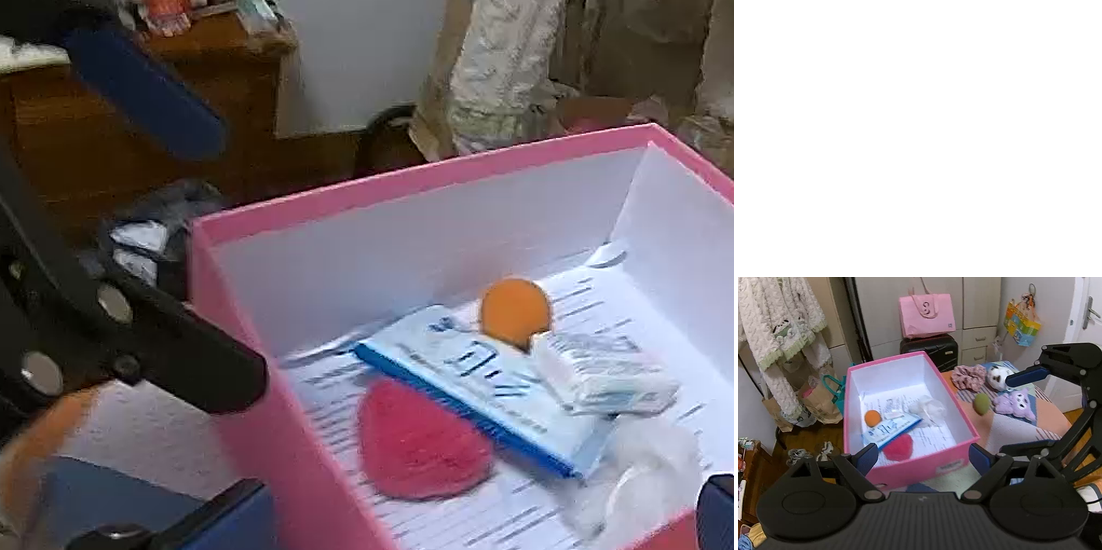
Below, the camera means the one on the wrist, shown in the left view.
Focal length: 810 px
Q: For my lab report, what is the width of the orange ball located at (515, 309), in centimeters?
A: roughly 4.0 cm
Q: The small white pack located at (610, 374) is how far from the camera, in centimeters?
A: roughly 39.9 cm
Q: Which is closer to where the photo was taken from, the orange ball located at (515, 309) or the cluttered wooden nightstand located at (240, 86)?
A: the orange ball
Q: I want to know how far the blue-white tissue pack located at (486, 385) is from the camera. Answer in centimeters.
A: roughly 38.9 cm
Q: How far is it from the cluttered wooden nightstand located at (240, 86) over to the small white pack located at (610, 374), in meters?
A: roughly 0.856 m
